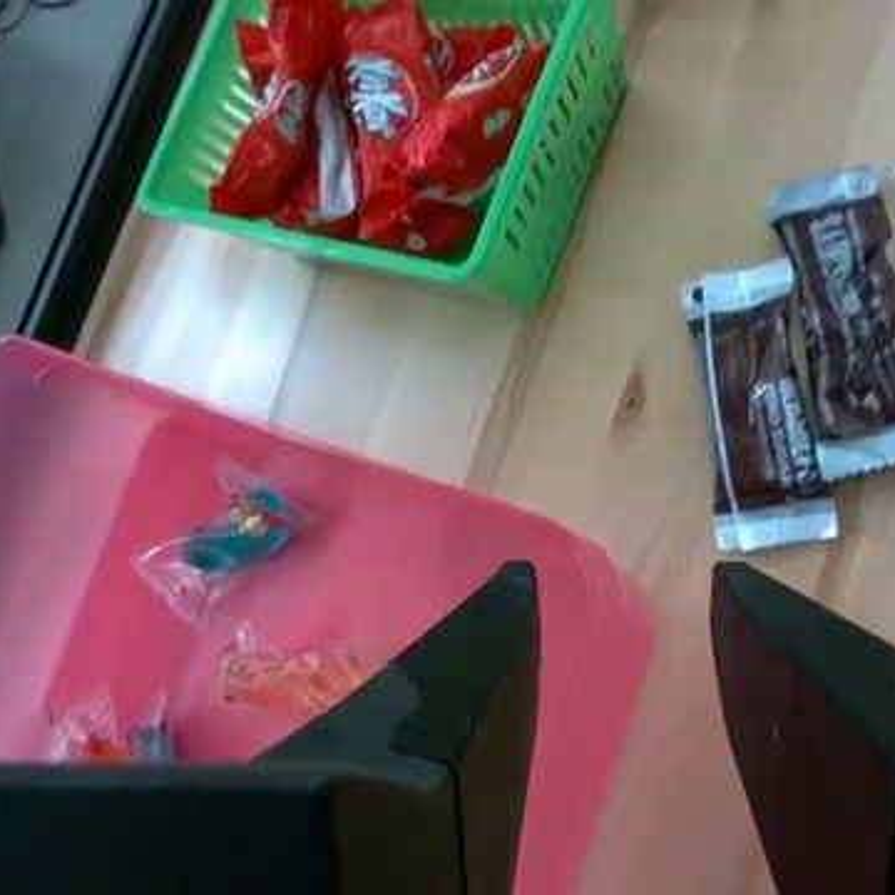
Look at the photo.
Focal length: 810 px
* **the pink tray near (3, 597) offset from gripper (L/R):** 22.3 cm to the left
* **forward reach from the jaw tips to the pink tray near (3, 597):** 17.3 cm
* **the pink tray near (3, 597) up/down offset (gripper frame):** 10.2 cm down
